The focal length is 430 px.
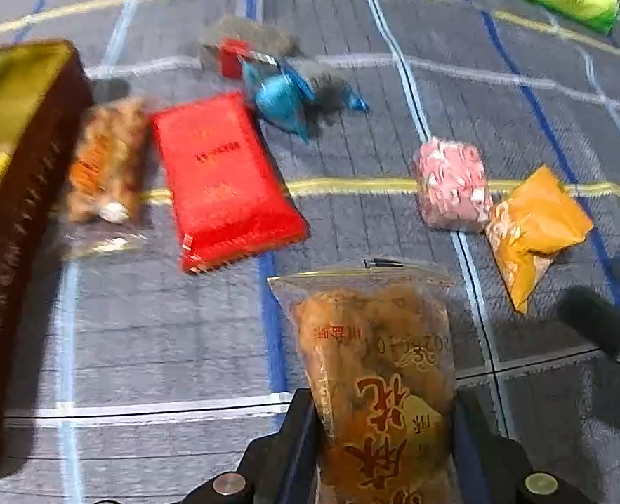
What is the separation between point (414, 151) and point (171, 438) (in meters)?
0.203

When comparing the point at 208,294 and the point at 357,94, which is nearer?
the point at 208,294

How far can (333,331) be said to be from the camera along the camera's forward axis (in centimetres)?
11.4

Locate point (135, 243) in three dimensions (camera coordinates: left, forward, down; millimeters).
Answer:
(89, 207, -6)

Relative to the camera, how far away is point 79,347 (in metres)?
0.181

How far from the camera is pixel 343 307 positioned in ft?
0.382

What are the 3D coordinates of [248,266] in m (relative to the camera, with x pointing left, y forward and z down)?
(0.030, 0.206, 0.007)

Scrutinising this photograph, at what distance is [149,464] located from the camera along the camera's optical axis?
6.37 inches

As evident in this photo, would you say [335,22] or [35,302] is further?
[335,22]

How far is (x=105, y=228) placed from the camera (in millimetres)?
209

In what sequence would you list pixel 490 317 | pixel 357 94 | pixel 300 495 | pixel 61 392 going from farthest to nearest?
pixel 357 94, pixel 490 317, pixel 61 392, pixel 300 495

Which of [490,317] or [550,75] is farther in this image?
[550,75]

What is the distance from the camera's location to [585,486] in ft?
0.545

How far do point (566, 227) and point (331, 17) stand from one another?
24.1 centimetres

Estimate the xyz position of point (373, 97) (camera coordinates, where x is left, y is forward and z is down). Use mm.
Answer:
(-38, 267, -101)

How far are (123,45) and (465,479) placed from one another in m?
0.334

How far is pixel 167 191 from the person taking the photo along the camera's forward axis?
222 millimetres

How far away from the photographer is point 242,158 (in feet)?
0.720

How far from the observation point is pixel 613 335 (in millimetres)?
133

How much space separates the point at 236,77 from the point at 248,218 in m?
0.113

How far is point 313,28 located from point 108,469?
0.309 meters

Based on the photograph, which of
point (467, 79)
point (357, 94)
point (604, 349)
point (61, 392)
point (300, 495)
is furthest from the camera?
point (467, 79)

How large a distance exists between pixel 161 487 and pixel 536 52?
427 mm
